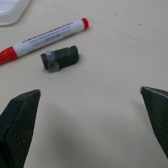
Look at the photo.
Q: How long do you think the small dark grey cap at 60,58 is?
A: About 3.6 cm.
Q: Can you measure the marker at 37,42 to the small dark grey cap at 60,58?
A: About 3.7 cm.
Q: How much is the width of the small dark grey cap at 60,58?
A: About 1.9 cm.
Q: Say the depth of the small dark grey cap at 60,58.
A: About 14.5 cm.
